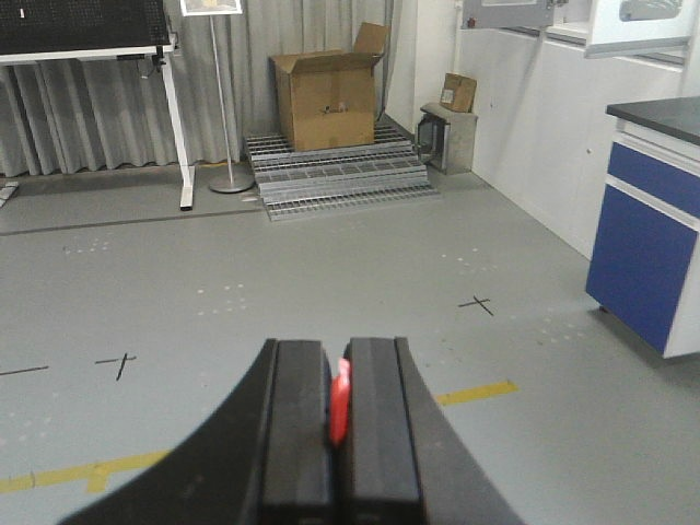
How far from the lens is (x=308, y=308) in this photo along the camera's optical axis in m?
1.993

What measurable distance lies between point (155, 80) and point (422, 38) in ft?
5.332

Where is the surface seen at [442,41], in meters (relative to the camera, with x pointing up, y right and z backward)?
(1.225, 0.641, -3.369)

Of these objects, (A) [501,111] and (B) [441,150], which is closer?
(A) [501,111]

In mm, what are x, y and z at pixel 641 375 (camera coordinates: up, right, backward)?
(-416, 913, -1646)

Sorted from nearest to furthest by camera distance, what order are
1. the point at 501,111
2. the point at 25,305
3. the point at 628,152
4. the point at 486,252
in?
the point at 628,152
the point at 25,305
the point at 486,252
the point at 501,111

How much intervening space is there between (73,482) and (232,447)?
152.9 centimetres

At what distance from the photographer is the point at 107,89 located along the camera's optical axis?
3.123m

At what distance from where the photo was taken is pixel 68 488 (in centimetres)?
132.9

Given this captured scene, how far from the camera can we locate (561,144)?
2.378 meters

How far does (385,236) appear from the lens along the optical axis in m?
2.514

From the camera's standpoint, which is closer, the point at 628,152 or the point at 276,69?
the point at 628,152

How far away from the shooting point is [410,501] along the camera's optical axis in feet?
0.244

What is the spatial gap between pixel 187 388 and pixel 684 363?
5.009 feet

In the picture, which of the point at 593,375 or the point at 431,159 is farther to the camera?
the point at 431,159

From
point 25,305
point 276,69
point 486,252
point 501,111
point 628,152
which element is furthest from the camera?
point 276,69

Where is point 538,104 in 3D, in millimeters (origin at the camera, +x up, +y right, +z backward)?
(619, 921, -2511)

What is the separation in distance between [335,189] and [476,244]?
0.839 meters

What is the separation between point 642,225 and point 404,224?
3.840ft

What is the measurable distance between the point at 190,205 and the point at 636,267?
2052mm

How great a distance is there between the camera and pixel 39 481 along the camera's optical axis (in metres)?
1.349

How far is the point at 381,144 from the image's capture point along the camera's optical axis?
10.171ft

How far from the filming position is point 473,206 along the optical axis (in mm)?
2794
